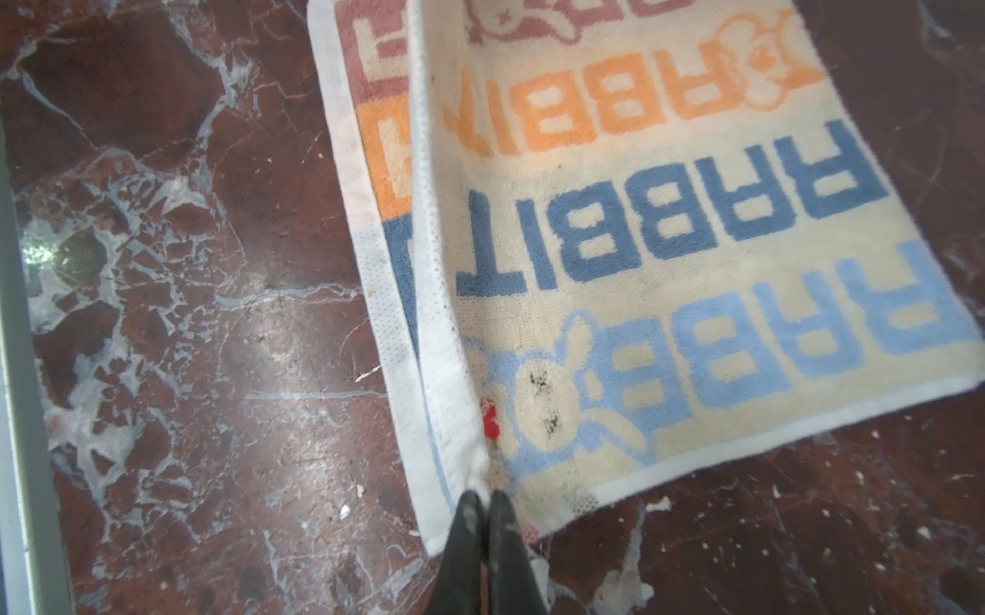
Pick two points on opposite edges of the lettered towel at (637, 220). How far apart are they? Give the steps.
Actual size: about 26.0 cm
Endpoints: (363, 283), (879, 166)
Apparent size = sqrt((879 - 363)^2 + (283 - 166)^2) = 529 px
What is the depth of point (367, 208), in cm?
16.1
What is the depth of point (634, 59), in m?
0.178
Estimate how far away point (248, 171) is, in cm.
16.3
